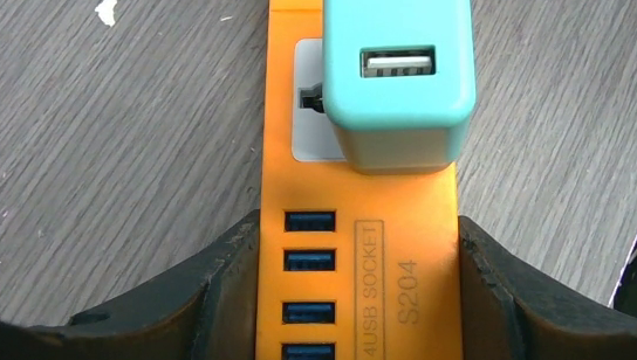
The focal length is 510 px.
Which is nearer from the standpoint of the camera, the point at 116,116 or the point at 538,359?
the point at 538,359

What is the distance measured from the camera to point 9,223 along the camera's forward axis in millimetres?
155

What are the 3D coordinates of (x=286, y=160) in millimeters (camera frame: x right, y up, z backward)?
(-8, 5, -130)

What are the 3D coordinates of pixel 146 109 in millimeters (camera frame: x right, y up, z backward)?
(-53, 22, -162)

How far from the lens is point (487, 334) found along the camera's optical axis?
9.4 cm

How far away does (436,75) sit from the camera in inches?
3.29

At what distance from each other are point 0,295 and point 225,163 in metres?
0.072

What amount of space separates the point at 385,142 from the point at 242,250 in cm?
4.3

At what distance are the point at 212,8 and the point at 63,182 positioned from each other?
7.1 centimetres

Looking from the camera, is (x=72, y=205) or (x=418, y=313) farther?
(x=72, y=205)

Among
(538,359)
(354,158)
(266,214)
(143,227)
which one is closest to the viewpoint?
(538,359)

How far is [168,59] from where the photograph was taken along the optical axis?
165 millimetres

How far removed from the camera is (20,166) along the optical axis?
15.8cm

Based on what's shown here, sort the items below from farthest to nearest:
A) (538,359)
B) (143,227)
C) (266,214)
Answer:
(143,227), (266,214), (538,359)

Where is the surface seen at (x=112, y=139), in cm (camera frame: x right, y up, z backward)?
(-6.2, 1.2, -16.0)

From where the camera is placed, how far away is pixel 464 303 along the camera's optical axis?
0.385ft

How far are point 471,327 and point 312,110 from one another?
0.066 metres

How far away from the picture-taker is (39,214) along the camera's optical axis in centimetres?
15.6

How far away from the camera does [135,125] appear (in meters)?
0.161

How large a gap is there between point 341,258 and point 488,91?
86mm

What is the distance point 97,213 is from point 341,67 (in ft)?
0.337

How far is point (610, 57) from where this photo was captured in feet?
0.569

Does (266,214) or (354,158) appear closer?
(354,158)
